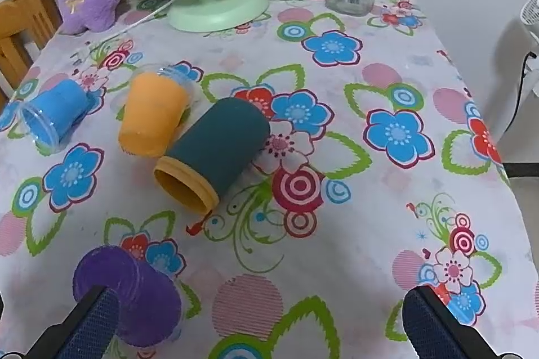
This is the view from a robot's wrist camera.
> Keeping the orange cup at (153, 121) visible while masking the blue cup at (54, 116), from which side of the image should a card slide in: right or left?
left
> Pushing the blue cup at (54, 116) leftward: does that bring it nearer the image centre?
no
